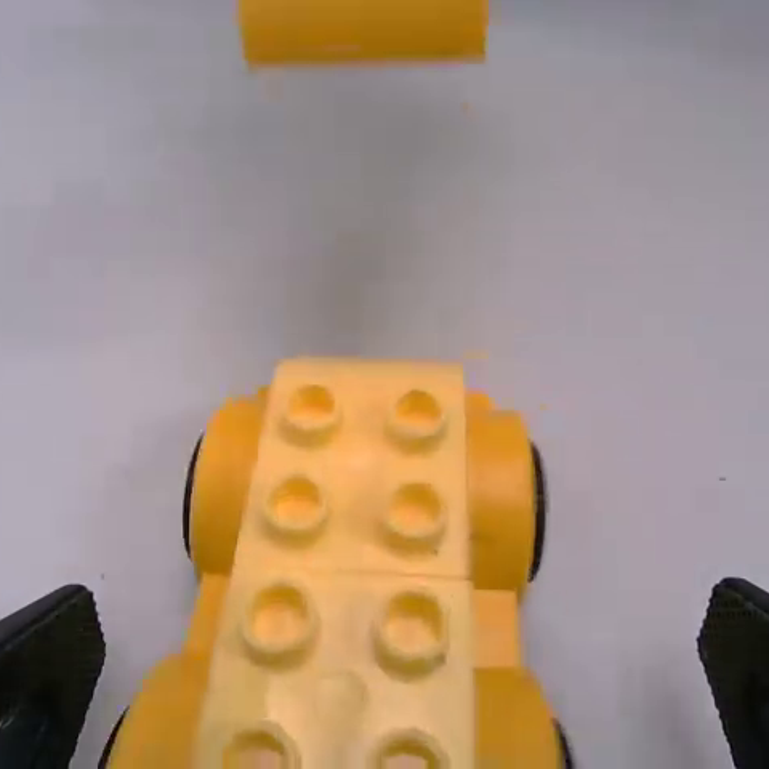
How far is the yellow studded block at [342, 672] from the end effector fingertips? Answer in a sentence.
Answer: It's 0.8 inches.
